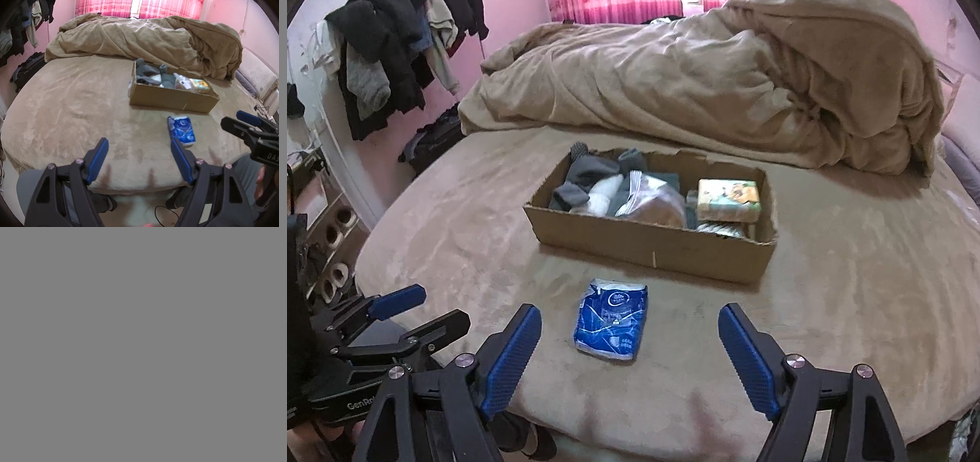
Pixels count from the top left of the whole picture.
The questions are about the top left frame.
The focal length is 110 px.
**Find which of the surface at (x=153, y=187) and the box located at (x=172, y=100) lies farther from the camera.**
the box located at (x=172, y=100)

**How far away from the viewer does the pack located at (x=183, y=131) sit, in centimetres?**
22.0 centimetres

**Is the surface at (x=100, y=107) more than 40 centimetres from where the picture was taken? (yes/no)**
no

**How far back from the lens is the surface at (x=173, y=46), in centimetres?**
39.7 centimetres

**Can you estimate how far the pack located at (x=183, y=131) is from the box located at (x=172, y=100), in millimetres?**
79 millimetres

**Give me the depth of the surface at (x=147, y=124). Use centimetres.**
24.0 centimetres

